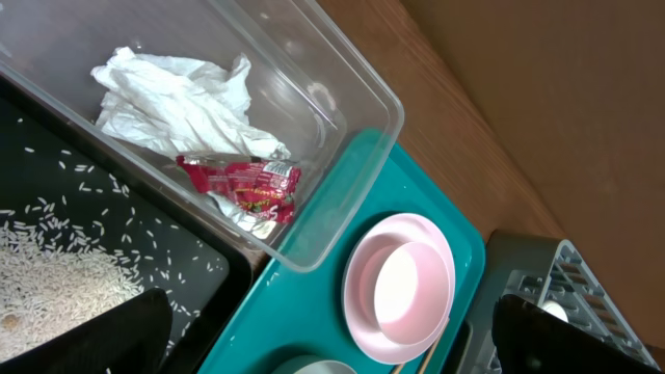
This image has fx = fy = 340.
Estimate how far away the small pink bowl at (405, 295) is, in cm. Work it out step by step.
True size ≈ 12.2 cm
Edge pixels: (398, 246), (411, 343)
Size in the image = √((411 − 398)² + (343 − 246)²) = 98 px
Distance = focal length × true size / size in the image = 340 × 12.2 / 98 = 42.3 cm
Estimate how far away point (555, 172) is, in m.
0.570
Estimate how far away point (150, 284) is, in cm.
29.3
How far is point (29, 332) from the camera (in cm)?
25.0
